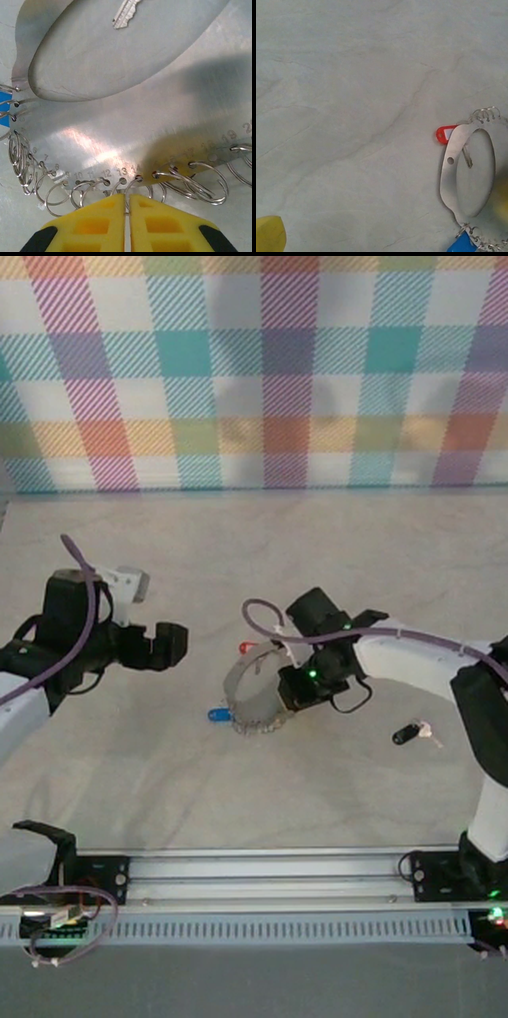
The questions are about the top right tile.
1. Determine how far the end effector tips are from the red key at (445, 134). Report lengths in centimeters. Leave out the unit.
22.0
